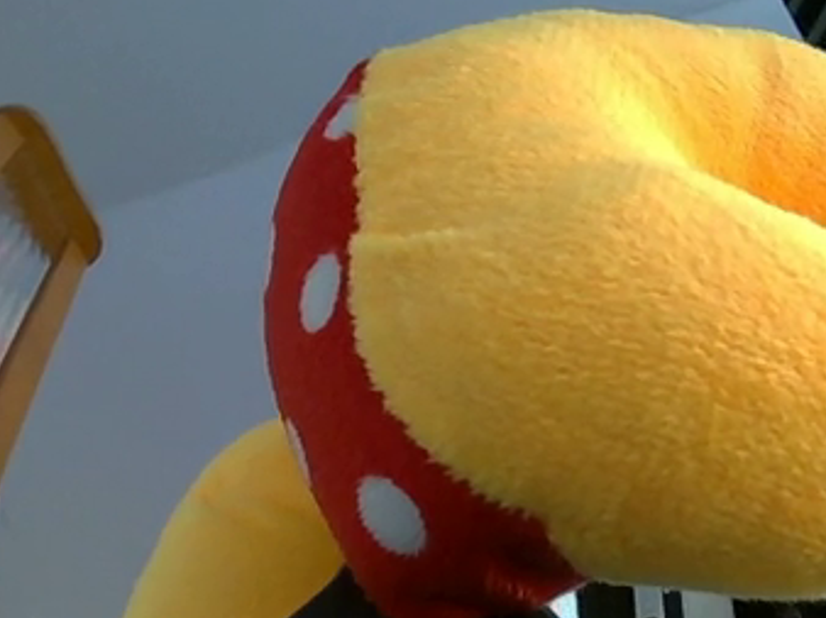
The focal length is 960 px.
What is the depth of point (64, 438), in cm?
88.2
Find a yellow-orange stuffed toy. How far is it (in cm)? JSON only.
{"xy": [607, 330], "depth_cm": 7.9}
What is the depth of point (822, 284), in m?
0.083
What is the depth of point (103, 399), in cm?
88.8
